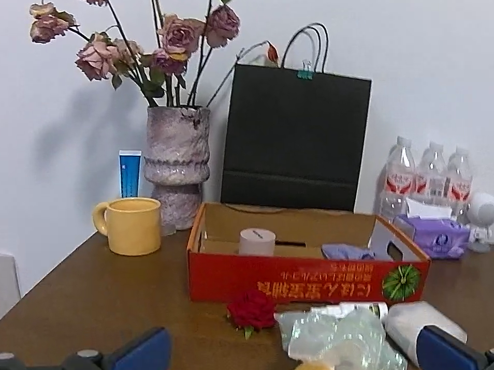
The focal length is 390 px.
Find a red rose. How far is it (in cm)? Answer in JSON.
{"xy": [252, 310], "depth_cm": 43.7}
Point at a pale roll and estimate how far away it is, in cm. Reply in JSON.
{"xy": [257, 242], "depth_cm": 58.1}
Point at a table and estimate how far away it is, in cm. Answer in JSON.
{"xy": [91, 301], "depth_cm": 44.6}
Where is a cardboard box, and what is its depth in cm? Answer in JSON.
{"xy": [309, 286], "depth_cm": 50.1}
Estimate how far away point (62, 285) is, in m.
0.470
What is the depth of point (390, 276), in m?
0.513
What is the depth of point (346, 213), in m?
0.714
